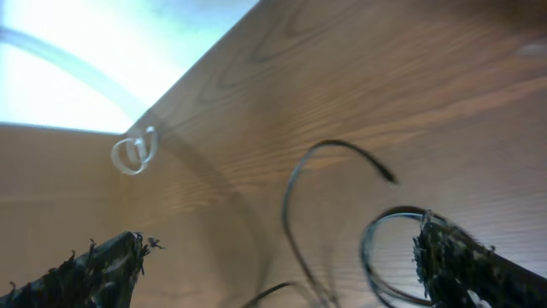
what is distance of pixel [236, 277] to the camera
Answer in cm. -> 53.7
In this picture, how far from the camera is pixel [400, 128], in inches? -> 13.5
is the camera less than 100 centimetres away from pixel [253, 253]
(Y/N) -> Y.
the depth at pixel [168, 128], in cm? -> 77.3
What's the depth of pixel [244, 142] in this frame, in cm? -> 54.6
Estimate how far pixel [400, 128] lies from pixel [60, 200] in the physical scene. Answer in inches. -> 37.8
